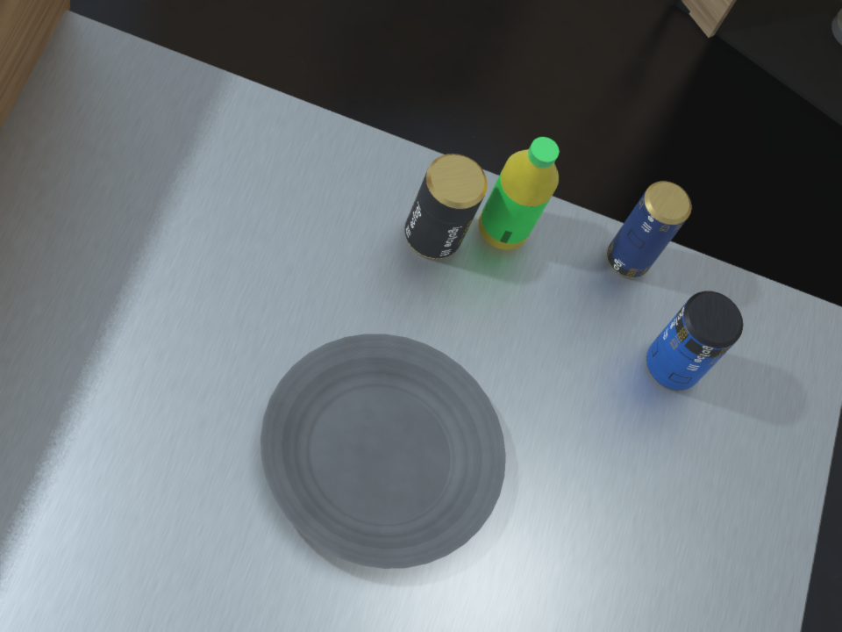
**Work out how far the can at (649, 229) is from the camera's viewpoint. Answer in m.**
That's 1.61 meters.

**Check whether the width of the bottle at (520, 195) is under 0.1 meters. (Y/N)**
Y

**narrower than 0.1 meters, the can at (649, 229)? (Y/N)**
Y

